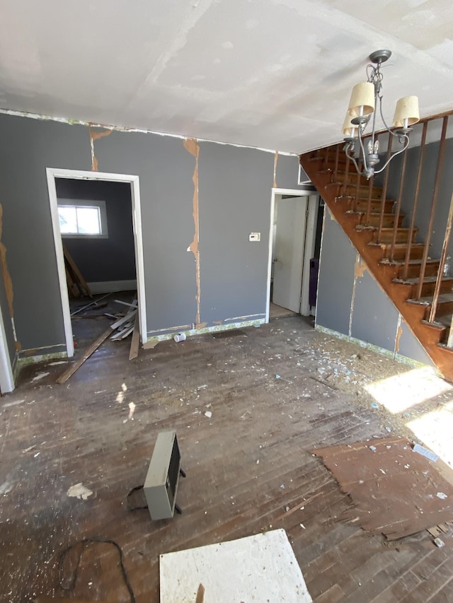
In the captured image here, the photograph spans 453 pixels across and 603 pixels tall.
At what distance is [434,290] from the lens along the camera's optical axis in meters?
3.33

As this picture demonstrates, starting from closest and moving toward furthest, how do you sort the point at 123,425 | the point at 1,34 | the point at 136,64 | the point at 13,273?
the point at 1,34 < the point at 136,64 < the point at 123,425 < the point at 13,273

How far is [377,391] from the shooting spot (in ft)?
9.04

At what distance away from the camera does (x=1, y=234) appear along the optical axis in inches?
113

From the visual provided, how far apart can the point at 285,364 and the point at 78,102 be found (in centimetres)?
326

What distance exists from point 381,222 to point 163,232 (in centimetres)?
264

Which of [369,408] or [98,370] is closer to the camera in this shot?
[369,408]

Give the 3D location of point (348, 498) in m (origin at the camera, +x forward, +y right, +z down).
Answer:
(1.66, 0.71, 1.14)

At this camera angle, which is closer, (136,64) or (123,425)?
(136,64)

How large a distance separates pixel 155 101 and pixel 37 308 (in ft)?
8.03

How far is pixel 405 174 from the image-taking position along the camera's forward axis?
12.6 feet

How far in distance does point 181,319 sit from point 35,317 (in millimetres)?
1713

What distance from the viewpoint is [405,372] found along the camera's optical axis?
3.10 m

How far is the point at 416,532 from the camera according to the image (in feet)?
4.83

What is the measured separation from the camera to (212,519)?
1536mm

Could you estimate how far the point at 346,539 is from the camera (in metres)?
1.44

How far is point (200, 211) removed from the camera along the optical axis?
3.80 metres

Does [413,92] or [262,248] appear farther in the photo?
[262,248]

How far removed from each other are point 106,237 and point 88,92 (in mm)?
4675

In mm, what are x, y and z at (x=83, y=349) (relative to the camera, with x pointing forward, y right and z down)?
(3650, -1820, 614)

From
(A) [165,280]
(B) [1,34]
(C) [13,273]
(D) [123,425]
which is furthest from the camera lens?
(A) [165,280]

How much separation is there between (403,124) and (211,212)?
244 cm

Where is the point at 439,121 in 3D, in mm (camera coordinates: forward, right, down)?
(3082, 2291, -1944)
